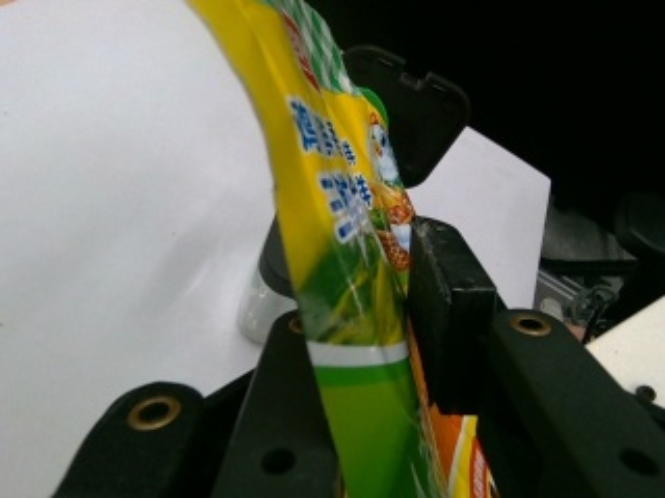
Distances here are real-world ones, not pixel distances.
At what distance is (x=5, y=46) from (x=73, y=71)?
0.049 meters

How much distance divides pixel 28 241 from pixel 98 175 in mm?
66

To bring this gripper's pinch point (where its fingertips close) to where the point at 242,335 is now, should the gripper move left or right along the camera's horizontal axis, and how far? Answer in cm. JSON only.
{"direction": "left", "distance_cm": 7.0}

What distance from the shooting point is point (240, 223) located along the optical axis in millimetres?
331

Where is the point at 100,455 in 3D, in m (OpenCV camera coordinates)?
(-0.027, 0.024, 0.054)

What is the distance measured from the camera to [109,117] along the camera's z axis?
343 millimetres

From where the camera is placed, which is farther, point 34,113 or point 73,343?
point 34,113

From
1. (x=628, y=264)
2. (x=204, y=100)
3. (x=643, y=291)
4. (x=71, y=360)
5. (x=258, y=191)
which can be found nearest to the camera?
(x=71, y=360)

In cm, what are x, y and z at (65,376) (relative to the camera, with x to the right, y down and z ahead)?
(-14.0, 6.7, 23.9)

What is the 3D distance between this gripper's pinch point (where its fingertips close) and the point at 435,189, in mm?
333

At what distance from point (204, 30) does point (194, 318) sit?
0.304 metres

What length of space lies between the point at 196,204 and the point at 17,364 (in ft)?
0.475

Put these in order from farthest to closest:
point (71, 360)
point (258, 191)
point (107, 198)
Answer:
point (258, 191), point (107, 198), point (71, 360)

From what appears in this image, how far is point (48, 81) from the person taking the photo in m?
0.342

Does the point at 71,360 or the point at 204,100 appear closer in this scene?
the point at 71,360

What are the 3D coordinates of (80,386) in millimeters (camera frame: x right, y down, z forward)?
(-132, 73, 239)

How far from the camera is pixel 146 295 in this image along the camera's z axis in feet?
0.913

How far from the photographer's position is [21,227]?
27.5 centimetres

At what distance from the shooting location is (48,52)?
35.6 cm

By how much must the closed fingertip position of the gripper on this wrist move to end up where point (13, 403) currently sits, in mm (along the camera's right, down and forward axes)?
(-170, 74, 114)

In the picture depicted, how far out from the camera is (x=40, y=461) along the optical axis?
216 millimetres

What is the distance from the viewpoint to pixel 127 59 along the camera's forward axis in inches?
15.09

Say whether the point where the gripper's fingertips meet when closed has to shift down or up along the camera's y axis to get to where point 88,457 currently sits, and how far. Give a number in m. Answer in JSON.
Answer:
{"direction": "down", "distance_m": 0.023}

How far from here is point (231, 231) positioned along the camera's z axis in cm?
32.5

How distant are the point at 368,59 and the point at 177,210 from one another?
17.5 cm

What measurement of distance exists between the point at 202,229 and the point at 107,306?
0.081 meters

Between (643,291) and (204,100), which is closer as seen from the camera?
(204,100)
